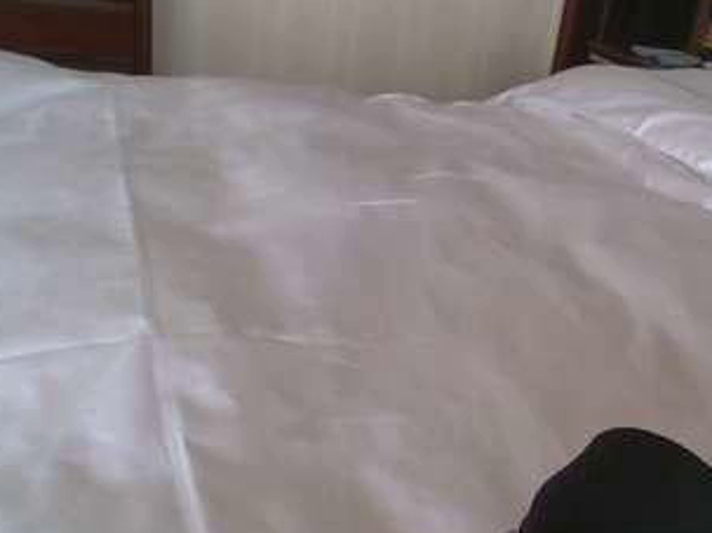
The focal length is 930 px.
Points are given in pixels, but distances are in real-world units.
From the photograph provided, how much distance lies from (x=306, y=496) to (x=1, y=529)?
0.14 meters

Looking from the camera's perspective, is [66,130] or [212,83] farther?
[212,83]

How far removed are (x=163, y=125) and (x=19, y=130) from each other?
0.465ft

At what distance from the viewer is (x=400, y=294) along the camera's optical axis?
0.70 m

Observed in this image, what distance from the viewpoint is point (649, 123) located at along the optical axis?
1.32 meters

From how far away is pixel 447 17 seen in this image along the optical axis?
347.1 centimetres

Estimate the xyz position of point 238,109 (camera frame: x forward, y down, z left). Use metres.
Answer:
(1.124, -0.181, 0.133)

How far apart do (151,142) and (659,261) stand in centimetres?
50.9

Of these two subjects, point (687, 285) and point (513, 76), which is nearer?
point (687, 285)

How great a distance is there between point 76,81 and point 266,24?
2.24m

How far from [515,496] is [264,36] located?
3.00m

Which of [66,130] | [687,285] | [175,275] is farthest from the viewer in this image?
[66,130]

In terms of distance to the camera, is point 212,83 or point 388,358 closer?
point 388,358

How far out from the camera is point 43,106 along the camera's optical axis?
40.85 inches

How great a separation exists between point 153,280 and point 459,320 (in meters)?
0.21

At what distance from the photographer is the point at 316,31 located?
3.36m

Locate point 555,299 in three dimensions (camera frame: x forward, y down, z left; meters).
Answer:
(0.726, 0.027, -0.160)

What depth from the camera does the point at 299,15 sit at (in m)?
3.32

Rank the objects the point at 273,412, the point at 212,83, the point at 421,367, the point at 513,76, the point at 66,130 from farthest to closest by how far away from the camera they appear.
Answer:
the point at 513,76 > the point at 212,83 > the point at 66,130 > the point at 421,367 > the point at 273,412

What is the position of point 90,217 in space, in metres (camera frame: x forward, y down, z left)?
(0.752, -0.036, 0.202)

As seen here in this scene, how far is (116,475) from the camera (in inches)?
18.09

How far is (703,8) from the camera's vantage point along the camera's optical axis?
2431mm

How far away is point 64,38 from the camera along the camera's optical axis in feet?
8.78
